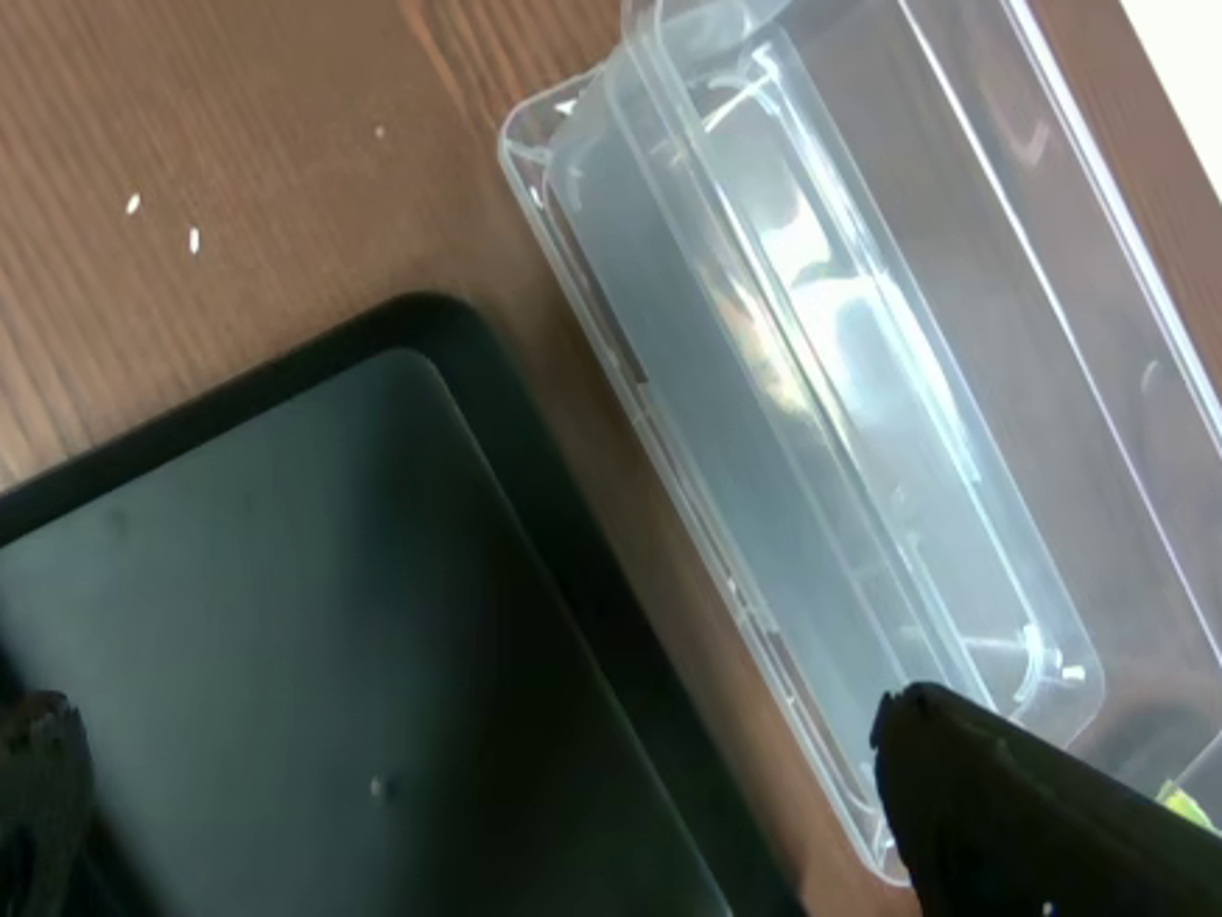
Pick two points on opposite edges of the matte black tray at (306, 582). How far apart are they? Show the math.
Actual size ~ 18.9 cm
Opposite edges: (85, 865), (626, 583)
Size in pixels = sqrt((626 - 85)**2 + (865 - 583)**2) = 610 px
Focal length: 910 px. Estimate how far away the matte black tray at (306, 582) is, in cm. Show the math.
Depth = focal length * actual size / size in pixels = 910 * 18.9 / 610 = 28.2 cm
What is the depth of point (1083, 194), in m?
0.295
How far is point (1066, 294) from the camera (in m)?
0.308
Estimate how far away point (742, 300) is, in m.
0.254
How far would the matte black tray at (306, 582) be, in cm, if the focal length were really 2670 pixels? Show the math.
Depth = focal length * actual size / size in pixels = 2670 * 18.9 / 610 = 82.7 cm
